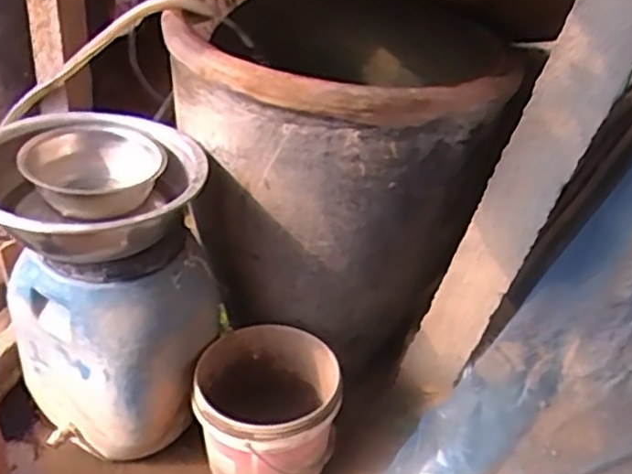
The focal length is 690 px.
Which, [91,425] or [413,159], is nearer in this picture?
[413,159]

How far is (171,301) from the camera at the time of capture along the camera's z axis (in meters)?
1.40

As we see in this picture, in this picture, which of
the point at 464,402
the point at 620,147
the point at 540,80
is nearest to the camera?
the point at 540,80

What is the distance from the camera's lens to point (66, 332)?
1.38 metres

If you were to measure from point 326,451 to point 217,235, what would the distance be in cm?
54.9

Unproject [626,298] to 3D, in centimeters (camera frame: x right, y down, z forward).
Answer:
(70.4, 14.0, 150.6)

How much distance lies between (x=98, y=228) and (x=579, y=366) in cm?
114.8

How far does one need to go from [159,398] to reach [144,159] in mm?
507

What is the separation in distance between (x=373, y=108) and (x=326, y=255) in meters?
0.35

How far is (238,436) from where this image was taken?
139.1 centimetres

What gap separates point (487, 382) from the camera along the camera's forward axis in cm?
161.9

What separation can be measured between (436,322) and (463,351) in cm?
9.8

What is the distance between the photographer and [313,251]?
1.47 m

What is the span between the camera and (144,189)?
135.5cm

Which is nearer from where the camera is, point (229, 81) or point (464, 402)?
point (229, 81)

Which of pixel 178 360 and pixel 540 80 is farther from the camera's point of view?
pixel 178 360

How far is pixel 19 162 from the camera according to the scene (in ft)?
4.46

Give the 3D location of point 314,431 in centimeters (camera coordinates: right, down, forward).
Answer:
(-0.3, 40.0, 140.3)

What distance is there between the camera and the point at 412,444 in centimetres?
149.3

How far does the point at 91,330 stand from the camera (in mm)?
1344

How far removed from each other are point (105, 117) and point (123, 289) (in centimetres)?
43.1

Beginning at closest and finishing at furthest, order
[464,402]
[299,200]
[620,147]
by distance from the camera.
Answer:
[299,200] → [464,402] → [620,147]

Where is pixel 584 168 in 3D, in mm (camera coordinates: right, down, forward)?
(677, -172, 1685)
